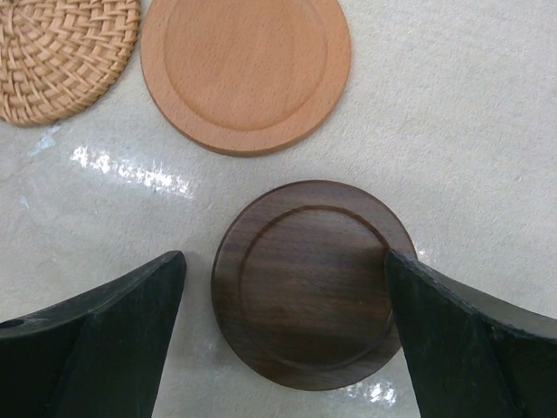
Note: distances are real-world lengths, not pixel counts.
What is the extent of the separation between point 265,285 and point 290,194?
4.0 cm

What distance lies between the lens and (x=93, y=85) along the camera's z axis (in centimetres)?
15.3

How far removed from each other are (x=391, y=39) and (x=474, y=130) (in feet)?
0.18

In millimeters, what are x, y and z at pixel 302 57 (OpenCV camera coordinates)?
(10, -65, 154)

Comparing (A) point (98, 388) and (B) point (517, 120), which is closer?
(A) point (98, 388)

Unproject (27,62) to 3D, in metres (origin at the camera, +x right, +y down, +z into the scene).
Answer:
(-0.106, -0.062, 0.153)

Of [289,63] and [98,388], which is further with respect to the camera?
[289,63]

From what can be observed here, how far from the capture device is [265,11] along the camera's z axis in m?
0.15

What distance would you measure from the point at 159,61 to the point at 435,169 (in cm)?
13.0

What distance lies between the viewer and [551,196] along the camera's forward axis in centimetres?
16.0

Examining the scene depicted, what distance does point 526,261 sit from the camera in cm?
15.9

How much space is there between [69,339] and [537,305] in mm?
184

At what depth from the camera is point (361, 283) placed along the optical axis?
0.15m

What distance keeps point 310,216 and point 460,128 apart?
81 millimetres

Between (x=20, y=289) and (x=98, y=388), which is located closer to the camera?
(x=98, y=388)

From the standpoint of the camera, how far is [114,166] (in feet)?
0.52

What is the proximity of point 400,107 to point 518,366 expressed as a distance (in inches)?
4.86

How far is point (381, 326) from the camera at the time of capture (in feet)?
0.49

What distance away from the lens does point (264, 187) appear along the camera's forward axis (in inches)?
6.22

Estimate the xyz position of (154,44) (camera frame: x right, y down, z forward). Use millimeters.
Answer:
(-53, -70, 153)

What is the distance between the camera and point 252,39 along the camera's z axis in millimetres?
154
